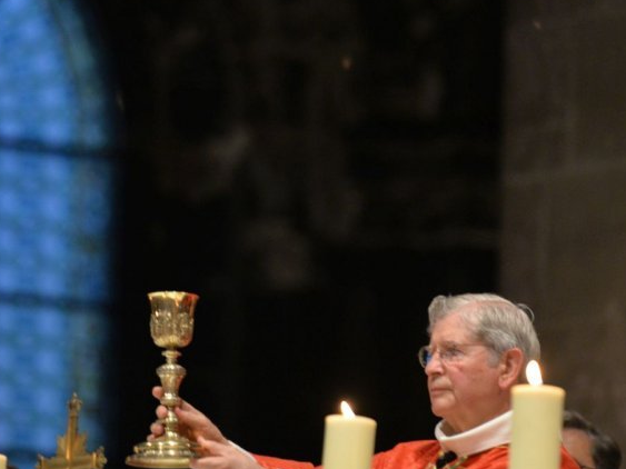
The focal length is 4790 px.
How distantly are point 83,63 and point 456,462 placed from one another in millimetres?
15961

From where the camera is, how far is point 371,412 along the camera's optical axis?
26.2 metres

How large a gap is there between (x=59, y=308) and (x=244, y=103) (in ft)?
5.03

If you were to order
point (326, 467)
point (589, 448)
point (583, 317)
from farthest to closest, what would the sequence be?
1. point (583, 317)
2. point (589, 448)
3. point (326, 467)

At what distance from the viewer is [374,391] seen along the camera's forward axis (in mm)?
26481

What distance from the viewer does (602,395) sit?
54.7 ft

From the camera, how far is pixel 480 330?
10.9 m

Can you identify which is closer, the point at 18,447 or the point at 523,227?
the point at 523,227

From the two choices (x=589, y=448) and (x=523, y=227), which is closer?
(x=589, y=448)

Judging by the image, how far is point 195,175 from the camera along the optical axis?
26651 millimetres

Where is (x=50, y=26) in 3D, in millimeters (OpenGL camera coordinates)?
(-1465, 1164, -26817)

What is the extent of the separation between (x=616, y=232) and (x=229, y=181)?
32.4 feet

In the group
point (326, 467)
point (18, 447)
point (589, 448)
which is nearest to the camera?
point (326, 467)

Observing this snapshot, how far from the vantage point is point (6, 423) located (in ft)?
83.7

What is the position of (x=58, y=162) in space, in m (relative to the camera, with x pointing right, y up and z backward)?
(-1.42, 0.40, -26.82)

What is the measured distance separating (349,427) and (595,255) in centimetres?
924

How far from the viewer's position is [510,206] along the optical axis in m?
17.8

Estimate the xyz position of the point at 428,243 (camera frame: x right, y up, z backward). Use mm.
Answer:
(649, -53, -26903)

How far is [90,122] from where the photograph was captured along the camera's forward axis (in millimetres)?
26899

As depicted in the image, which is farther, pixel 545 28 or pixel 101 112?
pixel 101 112

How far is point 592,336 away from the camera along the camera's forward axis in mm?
16811

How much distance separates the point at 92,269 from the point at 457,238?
6.79 feet

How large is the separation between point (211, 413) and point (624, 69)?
9.19m
